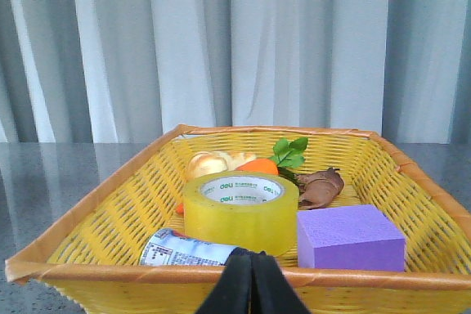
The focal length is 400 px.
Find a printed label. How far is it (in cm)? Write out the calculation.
Location: (186, 248)
Edge pixels: (145, 247), (236, 247)
Apparent size = 236 − 145 = 91 px
Actual size ≈ 6.3 cm
Distance = focal length × actual size / apparent size = 400 × 6.3 / 91 = 27.7 cm
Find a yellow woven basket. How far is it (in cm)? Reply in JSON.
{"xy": [99, 228], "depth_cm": 31.0}
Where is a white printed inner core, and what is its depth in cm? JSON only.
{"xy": [242, 190], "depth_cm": 41.8}
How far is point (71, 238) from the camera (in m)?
0.279
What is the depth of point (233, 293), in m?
0.087
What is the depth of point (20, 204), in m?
0.490
